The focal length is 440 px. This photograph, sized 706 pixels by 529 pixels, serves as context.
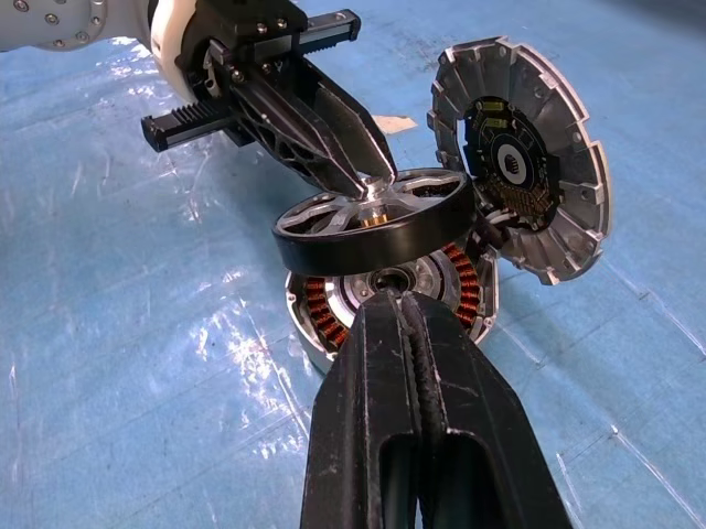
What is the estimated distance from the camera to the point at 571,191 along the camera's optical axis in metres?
0.132

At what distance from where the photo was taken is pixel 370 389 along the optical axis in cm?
6.5

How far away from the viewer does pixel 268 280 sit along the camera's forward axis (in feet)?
0.752

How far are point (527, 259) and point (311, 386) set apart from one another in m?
0.105

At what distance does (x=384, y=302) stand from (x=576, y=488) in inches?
5.19

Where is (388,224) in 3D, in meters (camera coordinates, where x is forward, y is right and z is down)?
(0.140, 0.013, -0.013)

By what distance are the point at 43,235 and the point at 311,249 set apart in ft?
0.676

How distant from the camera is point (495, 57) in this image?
0.429 ft

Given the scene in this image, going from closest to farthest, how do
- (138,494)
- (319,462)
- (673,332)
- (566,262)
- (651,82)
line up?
(319,462) → (566,262) → (138,494) → (673,332) → (651,82)

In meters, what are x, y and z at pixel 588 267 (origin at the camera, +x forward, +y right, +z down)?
(0.140, 0.078, 0.001)

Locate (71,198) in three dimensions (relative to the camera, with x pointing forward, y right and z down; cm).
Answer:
(28.0, -17.8, -4.3)

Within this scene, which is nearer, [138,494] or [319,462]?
[319,462]

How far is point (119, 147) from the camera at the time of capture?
0.312m

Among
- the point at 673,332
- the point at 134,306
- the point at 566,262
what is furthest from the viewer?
the point at 134,306

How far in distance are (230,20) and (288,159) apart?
5.7 centimetres

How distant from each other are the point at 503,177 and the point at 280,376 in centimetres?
12.6

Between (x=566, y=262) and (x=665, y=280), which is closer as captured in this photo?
(x=566, y=262)

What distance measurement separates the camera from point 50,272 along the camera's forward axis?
0.242m

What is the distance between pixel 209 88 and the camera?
0.193 meters

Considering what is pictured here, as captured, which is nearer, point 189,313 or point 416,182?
point 416,182

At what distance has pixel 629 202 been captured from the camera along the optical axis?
247 mm

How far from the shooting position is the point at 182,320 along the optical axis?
0.217m

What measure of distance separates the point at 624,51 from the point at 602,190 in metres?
0.313
